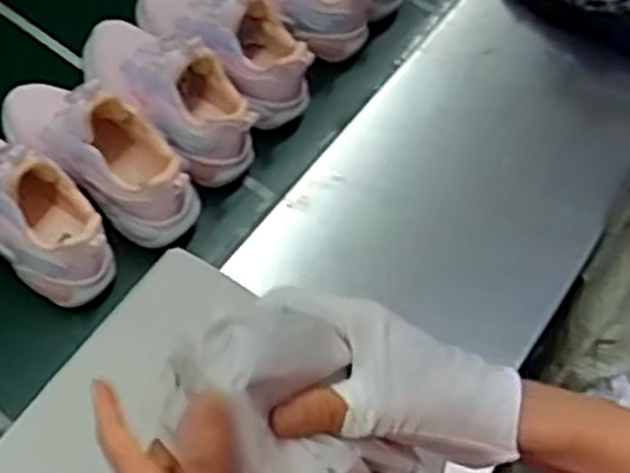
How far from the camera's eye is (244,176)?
2.501 feet

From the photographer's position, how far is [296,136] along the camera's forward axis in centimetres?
83.4

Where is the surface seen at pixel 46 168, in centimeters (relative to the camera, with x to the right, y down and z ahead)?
(-21.7, -5.5, 63.8)

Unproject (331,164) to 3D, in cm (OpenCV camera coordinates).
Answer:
(1.1, -6.4, 76.2)

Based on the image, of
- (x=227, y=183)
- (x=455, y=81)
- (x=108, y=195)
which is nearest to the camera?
(x=108, y=195)

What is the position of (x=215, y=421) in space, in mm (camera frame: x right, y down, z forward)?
(-41, 75, 333)

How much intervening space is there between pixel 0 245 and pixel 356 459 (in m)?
0.39

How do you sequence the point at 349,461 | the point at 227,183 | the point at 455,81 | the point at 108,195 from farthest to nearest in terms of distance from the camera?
the point at 455,81
the point at 227,183
the point at 108,195
the point at 349,461

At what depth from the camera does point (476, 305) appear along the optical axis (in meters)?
0.73

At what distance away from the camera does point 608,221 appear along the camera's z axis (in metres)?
0.80

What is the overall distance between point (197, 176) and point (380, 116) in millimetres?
180

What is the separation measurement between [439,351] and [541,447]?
63mm

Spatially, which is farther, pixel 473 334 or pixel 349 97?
pixel 349 97

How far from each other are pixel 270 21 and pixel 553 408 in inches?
19.18

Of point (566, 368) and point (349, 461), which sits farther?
point (566, 368)

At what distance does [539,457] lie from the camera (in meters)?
0.42

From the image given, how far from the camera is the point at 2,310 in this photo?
677 mm

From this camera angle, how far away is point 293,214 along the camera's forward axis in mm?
735

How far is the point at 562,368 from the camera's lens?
0.74 m

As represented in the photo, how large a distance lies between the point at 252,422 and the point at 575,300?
0.47m

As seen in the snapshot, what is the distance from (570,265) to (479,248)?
3.06 inches

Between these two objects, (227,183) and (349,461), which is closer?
(349,461)

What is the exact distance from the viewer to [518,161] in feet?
2.69
